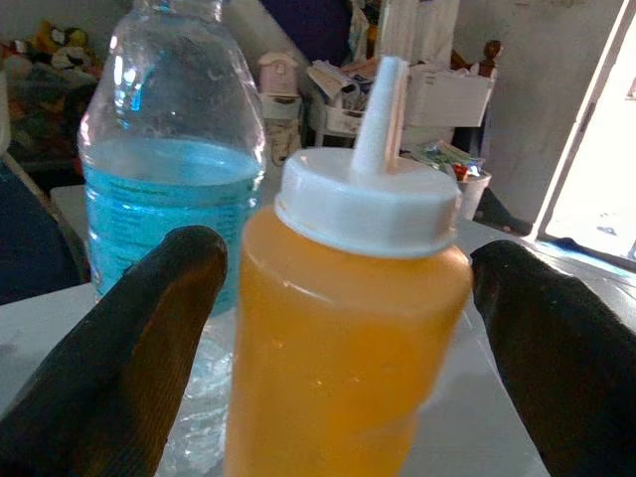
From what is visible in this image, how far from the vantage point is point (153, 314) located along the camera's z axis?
6.5cm

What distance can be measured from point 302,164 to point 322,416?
0.054 m

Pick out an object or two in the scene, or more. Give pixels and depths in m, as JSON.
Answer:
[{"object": "squeeze bottle", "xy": [342, 328], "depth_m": 0.073}]

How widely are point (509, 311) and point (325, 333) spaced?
0.129 ft

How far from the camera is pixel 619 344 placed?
0.061 metres

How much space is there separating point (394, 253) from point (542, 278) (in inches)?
1.19

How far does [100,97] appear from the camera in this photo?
0.412 ft

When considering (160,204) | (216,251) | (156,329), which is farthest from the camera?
(160,204)

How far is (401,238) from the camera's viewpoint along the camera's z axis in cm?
7.1

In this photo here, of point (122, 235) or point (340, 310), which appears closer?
point (340, 310)

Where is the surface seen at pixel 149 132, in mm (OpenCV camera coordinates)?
(-51, -31, 124)

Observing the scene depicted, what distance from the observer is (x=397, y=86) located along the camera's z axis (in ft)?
0.249

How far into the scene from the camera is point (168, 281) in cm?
7.2

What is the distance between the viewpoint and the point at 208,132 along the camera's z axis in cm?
13.1

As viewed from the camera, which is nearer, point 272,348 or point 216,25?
point 272,348

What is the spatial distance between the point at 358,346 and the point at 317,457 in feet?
0.131

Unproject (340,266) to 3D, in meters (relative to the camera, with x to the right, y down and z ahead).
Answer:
(0.005, 0.006, 0.074)

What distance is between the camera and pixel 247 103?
0.145 m
